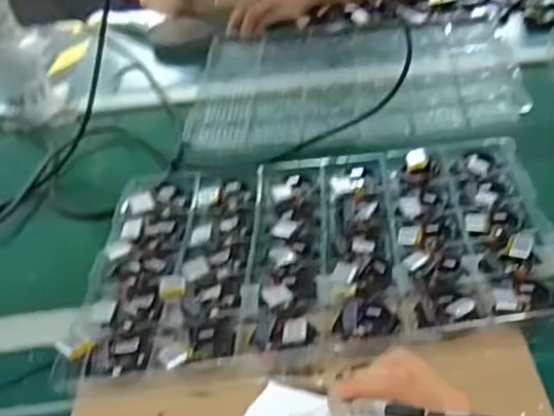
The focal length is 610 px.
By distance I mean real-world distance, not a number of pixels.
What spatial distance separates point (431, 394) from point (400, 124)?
534 millimetres

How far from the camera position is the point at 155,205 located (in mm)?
734

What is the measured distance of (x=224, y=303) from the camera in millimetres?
582

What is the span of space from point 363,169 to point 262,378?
305mm

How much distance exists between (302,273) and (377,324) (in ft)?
0.342

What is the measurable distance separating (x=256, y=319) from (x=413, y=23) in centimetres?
67.0

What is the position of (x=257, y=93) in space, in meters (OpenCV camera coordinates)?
(-0.018, -0.152, 0.933)

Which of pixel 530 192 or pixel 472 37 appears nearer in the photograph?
pixel 530 192

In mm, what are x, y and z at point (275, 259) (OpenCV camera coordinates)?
(0, 52, 621)

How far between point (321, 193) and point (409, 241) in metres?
0.138

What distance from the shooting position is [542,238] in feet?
1.796

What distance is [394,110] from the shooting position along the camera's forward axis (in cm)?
82.7

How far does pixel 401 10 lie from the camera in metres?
1.094

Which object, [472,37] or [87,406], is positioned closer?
[87,406]

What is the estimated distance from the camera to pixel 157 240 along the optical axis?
0.685m

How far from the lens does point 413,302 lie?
522mm

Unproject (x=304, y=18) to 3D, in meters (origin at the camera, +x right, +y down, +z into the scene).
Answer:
(0.055, -0.300, 1.100)

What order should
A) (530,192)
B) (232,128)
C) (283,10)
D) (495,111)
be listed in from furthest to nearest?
(283,10), (232,128), (495,111), (530,192)

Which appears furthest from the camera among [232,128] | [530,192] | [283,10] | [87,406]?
[283,10]

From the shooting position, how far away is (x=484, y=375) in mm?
452

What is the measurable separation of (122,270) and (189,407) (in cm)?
18.5

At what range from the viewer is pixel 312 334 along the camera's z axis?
1.699ft

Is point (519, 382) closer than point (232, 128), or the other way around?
point (519, 382)
